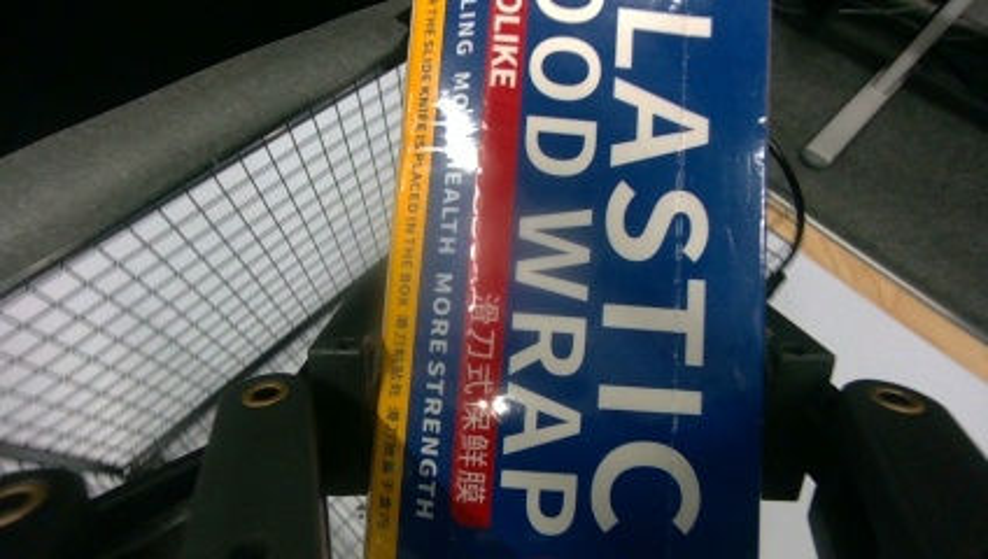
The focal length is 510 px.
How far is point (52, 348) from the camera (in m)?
0.323
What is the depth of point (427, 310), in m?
0.065
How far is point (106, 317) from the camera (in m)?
0.332
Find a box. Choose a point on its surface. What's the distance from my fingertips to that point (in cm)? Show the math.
Where the fingertips would meet: pixel (532, 318), depth ~ 11.2 cm
Box: pixel (607, 269), depth ~ 6.4 cm
Ahead = object depth - fingertip depth = 6.4 - 11.2 = -4.8 cm
Right of the fingertips ~ 0.5 cm
Down from the fingertips ~ -1.0 cm
Total distance = sqrt(ahead**2 + right**2 + down**2) = sqrt((-4.8)**2 + 0.5**2 + (-1.0)**2) = 4.9 cm
